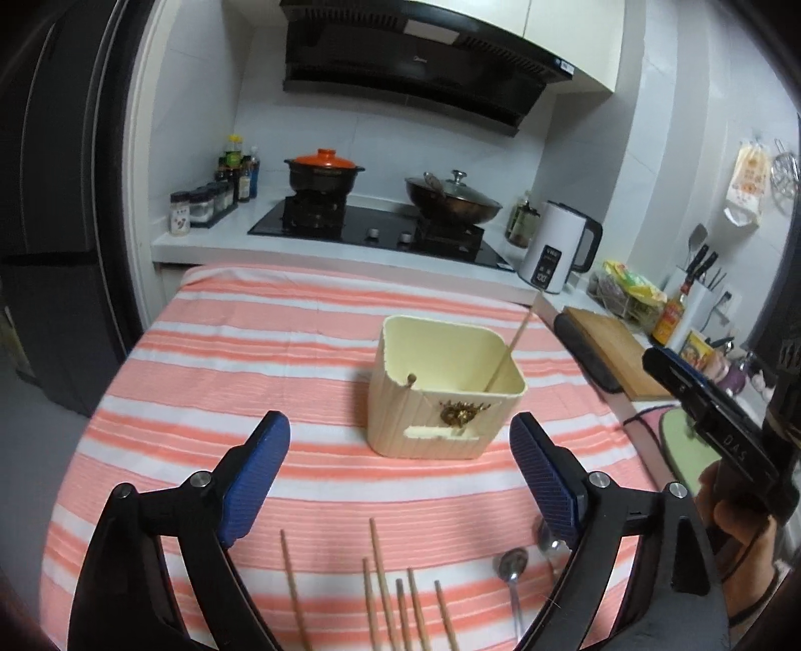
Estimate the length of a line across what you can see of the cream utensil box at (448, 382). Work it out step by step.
Actual span ≈ 17.6 cm
Opposite edges: (438, 458), (456, 323)
Span in the image = √((456 - 438)² + (458 - 323)²) = 136 px
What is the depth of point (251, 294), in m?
0.570
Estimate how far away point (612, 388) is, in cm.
48.9
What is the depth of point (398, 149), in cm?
105.0
